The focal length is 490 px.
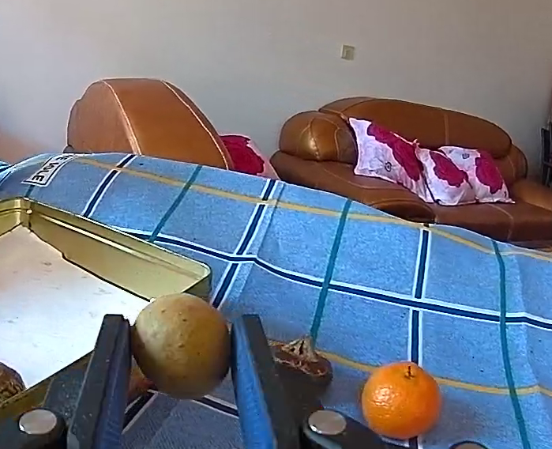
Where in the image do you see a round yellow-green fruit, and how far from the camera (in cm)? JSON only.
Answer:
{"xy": [181, 356], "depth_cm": 10.9}

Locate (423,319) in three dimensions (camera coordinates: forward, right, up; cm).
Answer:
(36.8, 11.9, -7.4)

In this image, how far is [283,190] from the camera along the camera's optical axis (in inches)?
18.49

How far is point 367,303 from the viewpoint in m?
0.38

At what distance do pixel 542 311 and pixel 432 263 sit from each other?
112 millimetres

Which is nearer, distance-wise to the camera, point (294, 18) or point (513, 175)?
point (294, 18)

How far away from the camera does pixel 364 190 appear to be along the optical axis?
222.4 cm

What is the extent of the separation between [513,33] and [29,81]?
3591mm

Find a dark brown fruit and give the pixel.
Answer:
[303,360]

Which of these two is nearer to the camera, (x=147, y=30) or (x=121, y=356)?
(x=121, y=356)

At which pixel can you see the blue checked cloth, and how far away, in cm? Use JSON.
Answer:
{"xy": [527, 356], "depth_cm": 33.7}

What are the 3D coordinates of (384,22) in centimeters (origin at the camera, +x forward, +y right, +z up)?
(291.7, 75.4, 128.1)

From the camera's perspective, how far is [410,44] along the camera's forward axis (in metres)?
3.04

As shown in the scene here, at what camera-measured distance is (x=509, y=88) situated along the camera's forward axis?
3.57 meters

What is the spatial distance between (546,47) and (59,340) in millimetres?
4588

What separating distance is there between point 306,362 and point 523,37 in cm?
419.2

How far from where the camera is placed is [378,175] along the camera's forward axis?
2405 millimetres

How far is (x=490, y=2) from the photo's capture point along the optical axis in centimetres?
325.0

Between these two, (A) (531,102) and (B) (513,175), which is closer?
(B) (513,175)

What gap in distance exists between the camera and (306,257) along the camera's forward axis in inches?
16.15
